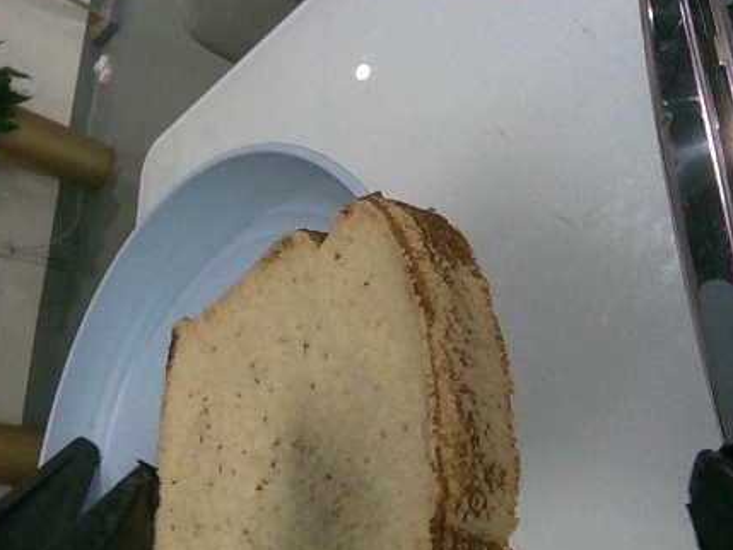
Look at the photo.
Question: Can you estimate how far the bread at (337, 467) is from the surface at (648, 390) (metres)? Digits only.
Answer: 0.320

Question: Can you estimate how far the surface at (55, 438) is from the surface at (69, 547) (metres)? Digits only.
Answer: 0.202

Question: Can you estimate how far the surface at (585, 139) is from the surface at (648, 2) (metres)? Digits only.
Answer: 0.237

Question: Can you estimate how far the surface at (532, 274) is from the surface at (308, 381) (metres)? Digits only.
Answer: 0.360

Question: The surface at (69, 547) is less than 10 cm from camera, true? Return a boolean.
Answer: True

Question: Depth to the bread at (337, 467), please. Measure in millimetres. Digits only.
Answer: 113

